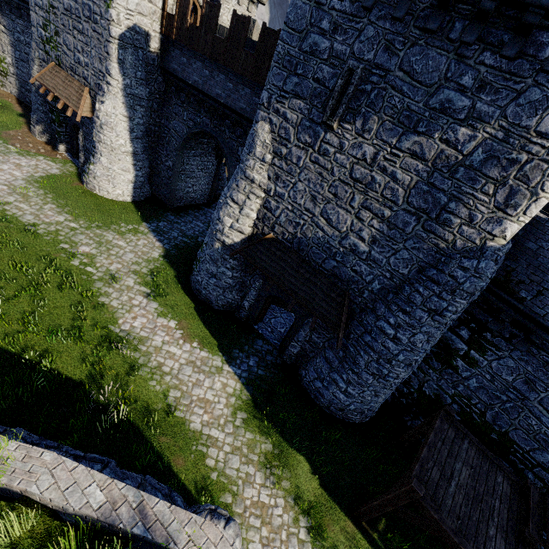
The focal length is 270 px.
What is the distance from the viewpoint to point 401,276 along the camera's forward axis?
9.73 metres

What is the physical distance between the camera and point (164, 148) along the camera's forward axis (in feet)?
63.8

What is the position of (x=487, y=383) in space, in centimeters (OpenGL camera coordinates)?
(821, -421, -1058)

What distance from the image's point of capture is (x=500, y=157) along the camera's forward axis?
24.1ft

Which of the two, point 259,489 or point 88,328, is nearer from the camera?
point 259,489

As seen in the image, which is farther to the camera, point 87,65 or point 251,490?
point 87,65

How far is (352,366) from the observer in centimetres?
1110

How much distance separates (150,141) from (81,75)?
4931 mm

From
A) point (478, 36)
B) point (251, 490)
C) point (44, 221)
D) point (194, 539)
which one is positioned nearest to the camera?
point (194, 539)

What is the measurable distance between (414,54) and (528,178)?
459 cm

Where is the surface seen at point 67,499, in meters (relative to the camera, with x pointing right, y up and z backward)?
(-3.11, -3.38, -4.12)

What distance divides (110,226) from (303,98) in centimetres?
1353

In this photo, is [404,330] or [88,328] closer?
[404,330]

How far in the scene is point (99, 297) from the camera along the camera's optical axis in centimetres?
1271

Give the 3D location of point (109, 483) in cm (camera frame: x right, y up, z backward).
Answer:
(-266, -337, -443)

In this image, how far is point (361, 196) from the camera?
9.66m

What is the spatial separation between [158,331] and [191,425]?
444cm

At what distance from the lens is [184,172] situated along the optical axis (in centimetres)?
2003

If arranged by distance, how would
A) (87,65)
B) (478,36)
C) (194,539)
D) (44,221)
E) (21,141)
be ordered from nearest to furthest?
(194,539)
(478,36)
(44,221)
(87,65)
(21,141)

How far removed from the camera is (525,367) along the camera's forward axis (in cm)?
970

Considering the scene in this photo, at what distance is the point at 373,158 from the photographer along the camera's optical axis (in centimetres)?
908

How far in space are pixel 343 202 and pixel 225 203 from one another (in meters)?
5.54

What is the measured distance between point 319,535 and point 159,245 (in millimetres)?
15698
